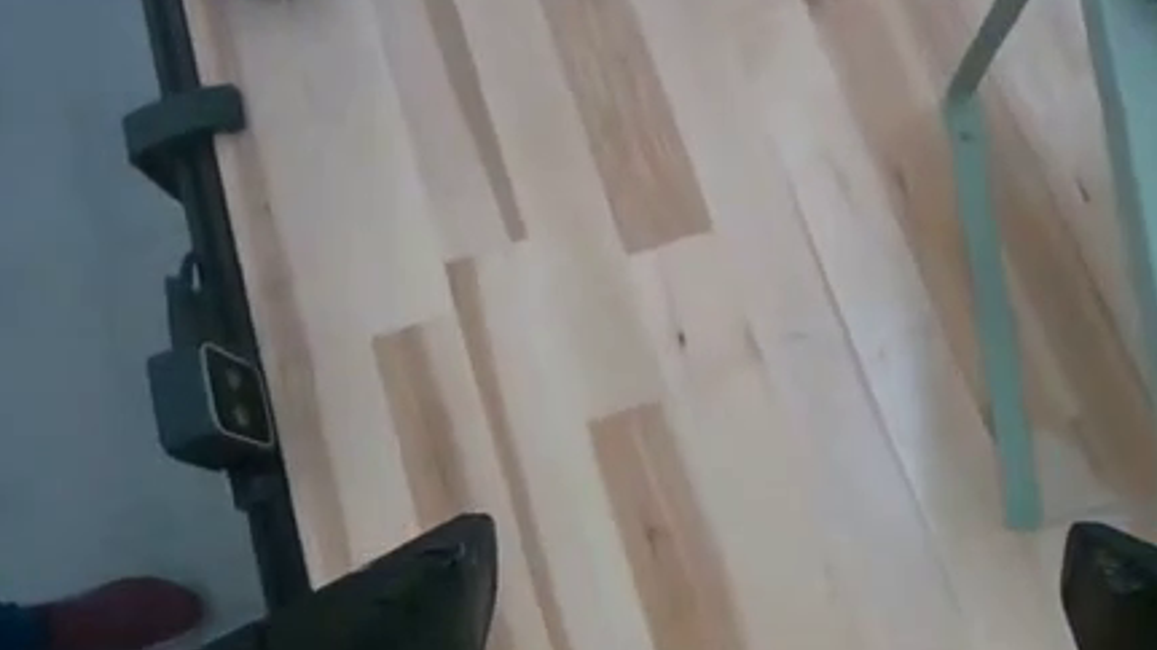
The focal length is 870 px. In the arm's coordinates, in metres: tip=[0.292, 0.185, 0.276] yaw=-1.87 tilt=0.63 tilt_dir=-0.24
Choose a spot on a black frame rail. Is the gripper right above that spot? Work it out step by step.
Black frame rail: pixel (205, 323)
Going straight down, the gripper lands at: (758, 618)
Offset right in the picture ~ -0.255 m
Offset up in the picture ~ 0.132 m
Picture right, in the arm's axes = (cos(yaw), sin(yaw)) = (cos(-1.87), sin(-1.87)) = (-0.295, -0.956)
Picture up, in the arm's axes = (-sin(yaw), cos(yaw)) = (0.956, -0.295)
Move = offset right * picture right + offset up * picture up = -0.255 * (-0.295, -0.956) + 0.132 * (0.956, -0.295) = (0.201, 0.205) m
Goal = tip + move = (0.292, 0.185) + (0.201, 0.205) = (0.493, 0.390) m
Distance to move = sqrt(0.201**2 + 0.205**2) = 0.287 m
Lined up (within 0.02 m)? 0.287 >= 0.02, so no
